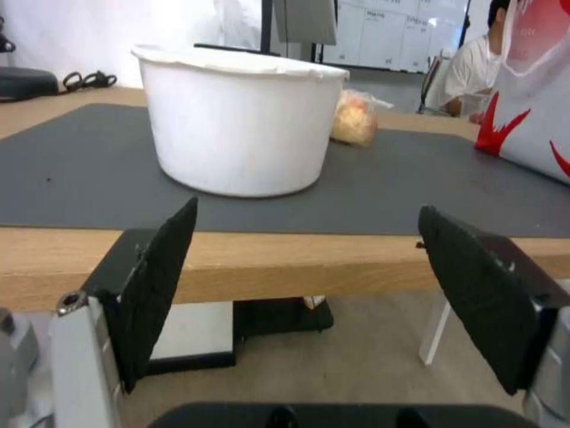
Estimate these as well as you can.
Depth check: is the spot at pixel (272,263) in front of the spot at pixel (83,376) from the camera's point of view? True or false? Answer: False
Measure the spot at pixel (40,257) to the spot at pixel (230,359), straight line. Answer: A straight line from the spot at pixel (40,257) to the spot at pixel (230,359) would be 995 mm long.
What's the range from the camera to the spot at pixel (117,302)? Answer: The spot at pixel (117,302) is at a depth of 74 mm.
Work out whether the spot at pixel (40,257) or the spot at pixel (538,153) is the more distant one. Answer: Comparing the spot at pixel (40,257) with the spot at pixel (538,153), the object at greater depth is the spot at pixel (538,153).
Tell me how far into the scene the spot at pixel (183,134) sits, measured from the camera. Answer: From the lens, the spot at pixel (183,134) is about 254 mm away.
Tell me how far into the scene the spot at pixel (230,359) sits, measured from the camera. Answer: The estimated depth of the spot at pixel (230,359) from the camera is 1106 mm.
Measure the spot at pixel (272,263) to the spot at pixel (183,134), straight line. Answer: The distance of the spot at pixel (272,263) from the spot at pixel (183,134) is about 120 mm.
